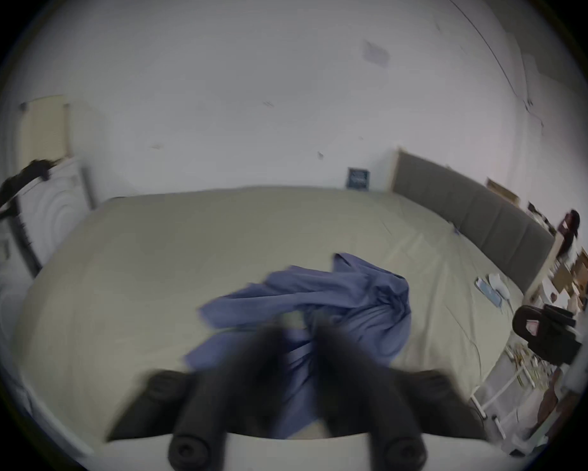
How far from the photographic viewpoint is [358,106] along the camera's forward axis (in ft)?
2.943

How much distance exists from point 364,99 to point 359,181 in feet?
1.869

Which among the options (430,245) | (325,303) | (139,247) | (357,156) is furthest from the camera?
(357,156)

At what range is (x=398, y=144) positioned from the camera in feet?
3.504

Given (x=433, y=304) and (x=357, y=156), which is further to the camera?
(x=357, y=156)

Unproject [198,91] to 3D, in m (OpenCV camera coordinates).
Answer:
(-0.532, -0.794, 0.695)

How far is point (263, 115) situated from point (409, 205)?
105.1cm

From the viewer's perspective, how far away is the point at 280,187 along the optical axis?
3.613 feet

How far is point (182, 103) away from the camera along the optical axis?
0.710m

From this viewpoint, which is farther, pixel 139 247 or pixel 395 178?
pixel 395 178

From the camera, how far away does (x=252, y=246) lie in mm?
543

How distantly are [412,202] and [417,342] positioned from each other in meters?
1.078

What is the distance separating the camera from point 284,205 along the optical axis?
0.848 meters

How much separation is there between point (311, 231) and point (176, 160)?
90.5 centimetres

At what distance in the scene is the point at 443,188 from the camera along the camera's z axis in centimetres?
82.3

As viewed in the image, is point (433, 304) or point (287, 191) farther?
point (287, 191)

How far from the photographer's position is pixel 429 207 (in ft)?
3.070

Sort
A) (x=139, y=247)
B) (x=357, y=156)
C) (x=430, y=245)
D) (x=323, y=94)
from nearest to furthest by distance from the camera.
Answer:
(x=139, y=247), (x=430, y=245), (x=323, y=94), (x=357, y=156)

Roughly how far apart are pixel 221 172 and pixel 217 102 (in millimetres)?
416

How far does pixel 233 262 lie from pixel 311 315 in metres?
0.250

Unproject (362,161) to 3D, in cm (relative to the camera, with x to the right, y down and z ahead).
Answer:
(45.9, -50.1, 110.2)

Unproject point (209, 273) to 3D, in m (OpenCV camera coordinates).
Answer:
(-0.218, 0.098, 0.426)

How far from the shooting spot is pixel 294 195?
3.219 feet
